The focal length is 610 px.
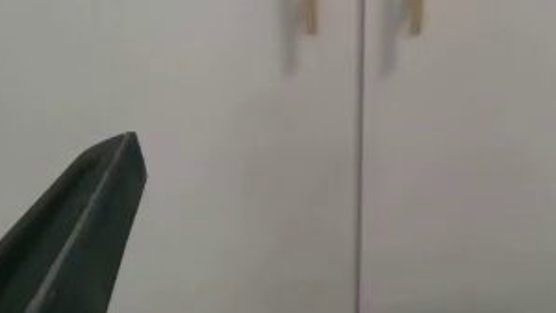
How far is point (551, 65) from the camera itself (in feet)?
1.538

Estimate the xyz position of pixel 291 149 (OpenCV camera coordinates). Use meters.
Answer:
(0.012, -0.006, 0.530)

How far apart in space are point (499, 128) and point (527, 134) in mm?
26

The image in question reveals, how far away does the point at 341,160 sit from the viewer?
53.2 centimetres

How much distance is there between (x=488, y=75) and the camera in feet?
1.568

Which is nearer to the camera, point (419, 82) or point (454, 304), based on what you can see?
point (419, 82)

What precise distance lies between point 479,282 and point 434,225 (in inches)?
3.66

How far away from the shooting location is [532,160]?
1.696 ft

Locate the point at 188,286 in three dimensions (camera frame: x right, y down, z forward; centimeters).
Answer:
(-9.4, 13.7, 63.1)

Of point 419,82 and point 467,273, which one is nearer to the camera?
point 419,82

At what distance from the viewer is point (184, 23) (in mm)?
477

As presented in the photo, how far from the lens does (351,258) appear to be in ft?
1.954

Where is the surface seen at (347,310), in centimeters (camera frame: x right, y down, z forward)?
(7.4, 16.6, 63.6)

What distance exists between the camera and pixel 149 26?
1.575 ft

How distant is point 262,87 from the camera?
50.0 centimetres

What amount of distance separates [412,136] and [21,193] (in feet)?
1.205

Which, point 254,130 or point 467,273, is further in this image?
point 467,273

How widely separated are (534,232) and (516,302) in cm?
9.7

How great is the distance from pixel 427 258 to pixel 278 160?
185 mm

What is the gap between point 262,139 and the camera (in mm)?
528

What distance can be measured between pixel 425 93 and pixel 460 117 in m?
0.039
